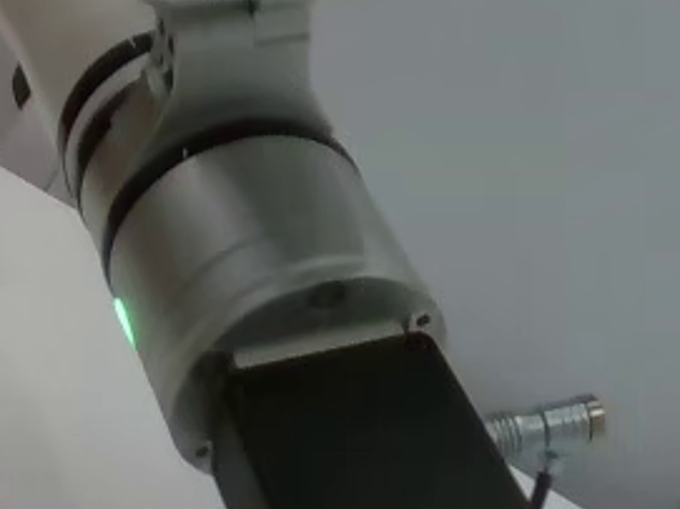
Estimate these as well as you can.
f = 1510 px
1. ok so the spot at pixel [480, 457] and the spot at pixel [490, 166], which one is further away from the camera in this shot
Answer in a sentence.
I'd go with the spot at pixel [490, 166].
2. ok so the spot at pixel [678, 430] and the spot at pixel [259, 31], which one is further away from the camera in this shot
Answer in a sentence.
I'd go with the spot at pixel [678, 430].
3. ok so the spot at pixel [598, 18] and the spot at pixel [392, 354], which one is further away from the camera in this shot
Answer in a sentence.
I'd go with the spot at pixel [598, 18].
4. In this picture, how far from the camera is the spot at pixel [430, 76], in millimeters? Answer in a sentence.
Its depth is about 806 mm.
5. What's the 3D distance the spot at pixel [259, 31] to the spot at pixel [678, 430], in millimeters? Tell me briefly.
Straight line: 670 mm.
